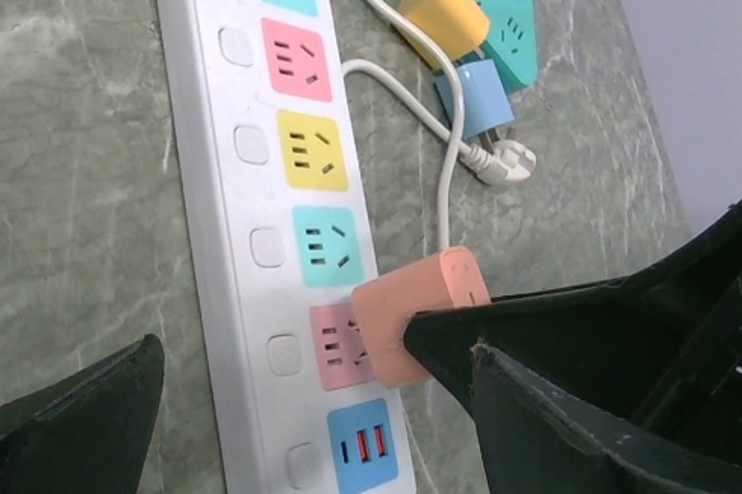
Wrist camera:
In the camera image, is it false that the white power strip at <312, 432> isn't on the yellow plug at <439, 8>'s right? no
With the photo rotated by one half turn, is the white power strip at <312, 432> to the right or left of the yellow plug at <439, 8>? right
